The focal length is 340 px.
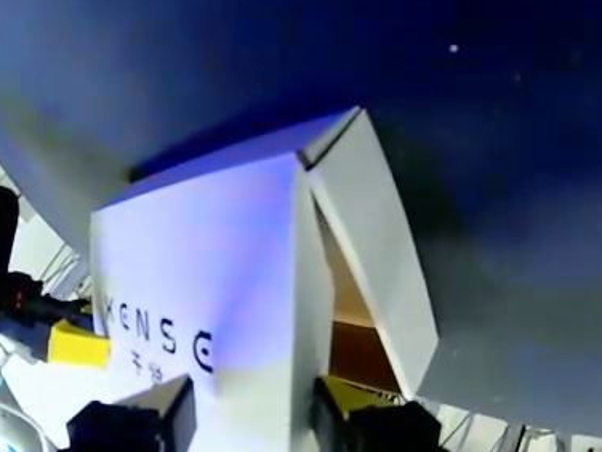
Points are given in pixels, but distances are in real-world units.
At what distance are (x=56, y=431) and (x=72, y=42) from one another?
3.601 m

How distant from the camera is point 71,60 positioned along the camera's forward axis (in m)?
0.149

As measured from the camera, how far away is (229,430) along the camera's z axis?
0.107 metres

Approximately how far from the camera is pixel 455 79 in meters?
0.083

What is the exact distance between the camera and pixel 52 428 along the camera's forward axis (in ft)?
6.873

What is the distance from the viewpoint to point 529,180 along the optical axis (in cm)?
9.0

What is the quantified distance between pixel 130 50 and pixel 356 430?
17.2cm

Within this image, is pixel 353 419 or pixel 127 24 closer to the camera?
pixel 353 419

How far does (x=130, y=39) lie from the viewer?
0.401ft

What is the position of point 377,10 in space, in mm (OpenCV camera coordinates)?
(24, -60, 79)

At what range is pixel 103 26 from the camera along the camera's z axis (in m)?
0.121

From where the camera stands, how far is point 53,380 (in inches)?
87.57

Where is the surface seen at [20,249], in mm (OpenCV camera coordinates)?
(-2417, 160, 2157)

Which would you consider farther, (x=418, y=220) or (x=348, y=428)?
(x=418, y=220)

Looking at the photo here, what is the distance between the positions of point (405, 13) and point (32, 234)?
3.218 meters

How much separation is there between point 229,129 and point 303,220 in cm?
7.1
